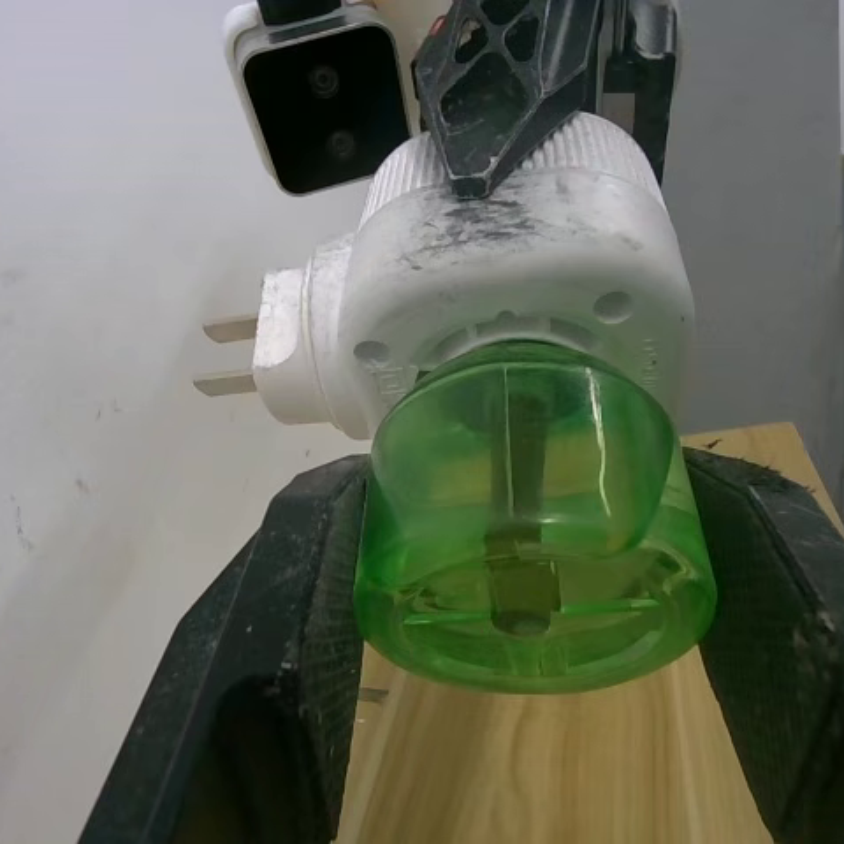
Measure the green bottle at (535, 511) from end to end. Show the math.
Physical size ~ 4.5 cm
Edge pixels: (535, 343), (535, 691)
Size in pixels = 691 - 343 = 348 px
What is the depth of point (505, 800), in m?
0.287
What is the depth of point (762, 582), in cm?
7.0
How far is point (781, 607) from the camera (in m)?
0.066
